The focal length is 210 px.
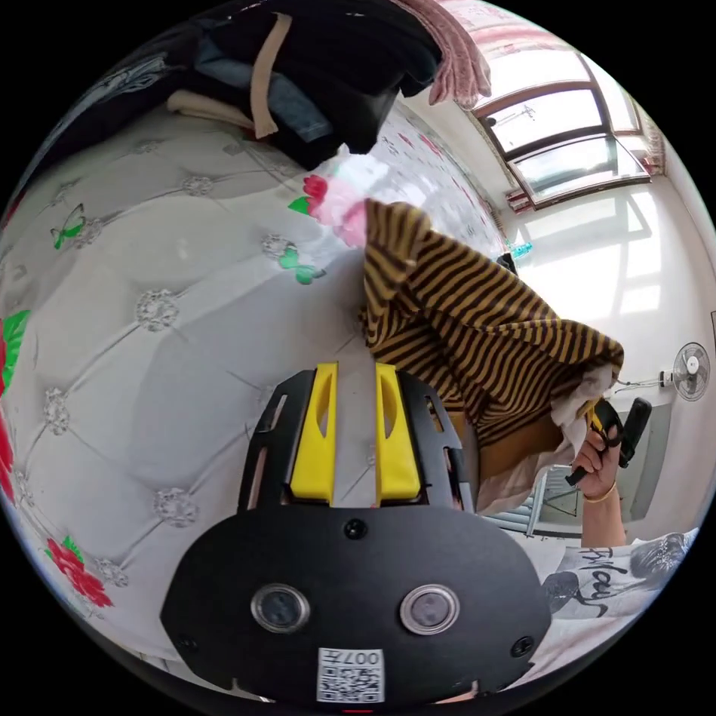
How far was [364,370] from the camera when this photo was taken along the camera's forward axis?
0.239 meters

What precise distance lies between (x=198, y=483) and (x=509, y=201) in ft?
9.559

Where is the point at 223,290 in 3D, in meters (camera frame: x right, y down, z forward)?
(-0.117, -0.060, 0.158)

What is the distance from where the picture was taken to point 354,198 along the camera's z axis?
0.958 ft

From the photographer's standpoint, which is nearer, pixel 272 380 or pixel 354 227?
pixel 272 380

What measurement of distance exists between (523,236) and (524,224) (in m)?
0.148

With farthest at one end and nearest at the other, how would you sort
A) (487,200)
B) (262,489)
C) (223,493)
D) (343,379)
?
1. (487,200)
2. (343,379)
3. (223,493)
4. (262,489)

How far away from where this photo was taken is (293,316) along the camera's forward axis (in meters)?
0.197

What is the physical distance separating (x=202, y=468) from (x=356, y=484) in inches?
6.00

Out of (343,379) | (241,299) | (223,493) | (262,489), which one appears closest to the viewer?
(262,489)

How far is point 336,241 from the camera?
249mm

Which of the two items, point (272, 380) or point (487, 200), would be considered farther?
point (487, 200)

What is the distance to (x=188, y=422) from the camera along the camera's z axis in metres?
0.124

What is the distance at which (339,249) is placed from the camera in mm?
250

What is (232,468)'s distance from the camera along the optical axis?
0.137 m

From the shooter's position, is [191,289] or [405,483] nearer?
[405,483]

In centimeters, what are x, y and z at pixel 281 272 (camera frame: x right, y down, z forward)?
(-7.7, -8.6, 19.5)

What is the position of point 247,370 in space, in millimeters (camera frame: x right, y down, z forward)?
(-92, 9, 162)

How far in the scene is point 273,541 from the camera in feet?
0.131

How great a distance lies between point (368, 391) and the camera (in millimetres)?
237

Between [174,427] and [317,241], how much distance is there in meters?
0.238

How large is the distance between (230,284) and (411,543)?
0.686 ft

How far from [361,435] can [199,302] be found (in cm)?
20.3
